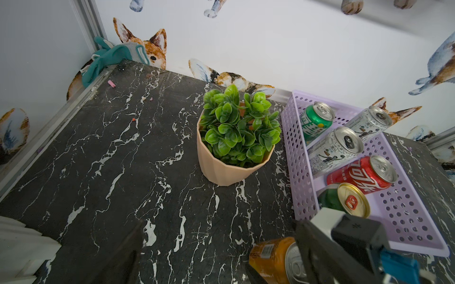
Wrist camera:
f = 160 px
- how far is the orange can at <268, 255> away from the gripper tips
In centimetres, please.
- About 17.1 centimetres
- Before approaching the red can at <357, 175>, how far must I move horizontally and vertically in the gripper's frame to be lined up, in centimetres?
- Right 27.5 centimetres; down 12.2 centimetres
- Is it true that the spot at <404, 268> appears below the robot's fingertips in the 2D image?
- Yes
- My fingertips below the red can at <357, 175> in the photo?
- Yes
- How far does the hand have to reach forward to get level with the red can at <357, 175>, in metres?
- About 0.195 metres
